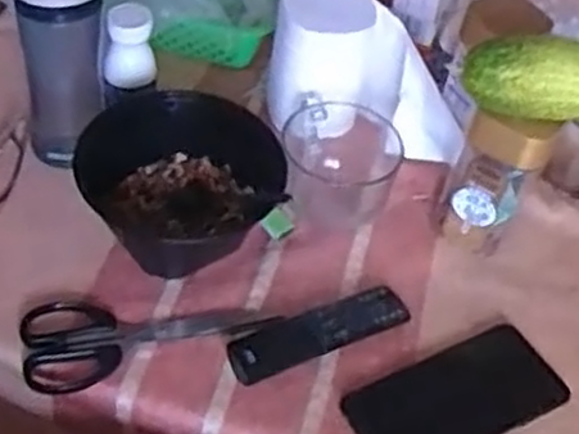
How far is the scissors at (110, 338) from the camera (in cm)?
69.1
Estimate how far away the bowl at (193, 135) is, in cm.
75.1
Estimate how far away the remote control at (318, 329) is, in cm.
68.8
